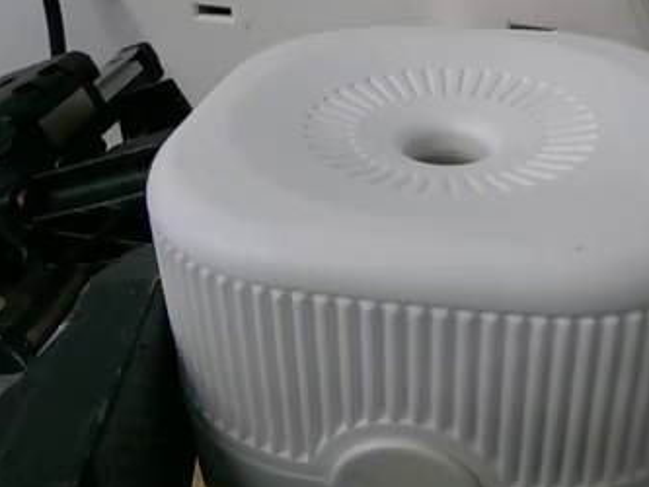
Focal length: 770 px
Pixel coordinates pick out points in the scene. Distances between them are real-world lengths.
1. So how far is the spot at pixel (x=478, y=145) from the spot at pixel (x=80, y=248)?
My estimate is 0.124 m.
2. Between the spot at pixel (x=80, y=248) and the spot at pixel (x=412, y=402), which is further from where the shot was taken?
It would be the spot at pixel (x=80, y=248).
3. Please report the distance between the lens and the spot at pixel (x=246, y=154).
Approximately 0.073 m.
4. Camera-to-spot at pixel (x=193, y=187) range?
Somewhere near 0.068 m.
5. Find the depth of the spot at pixel (x=478, y=145).
Estimated at 0.080 m.
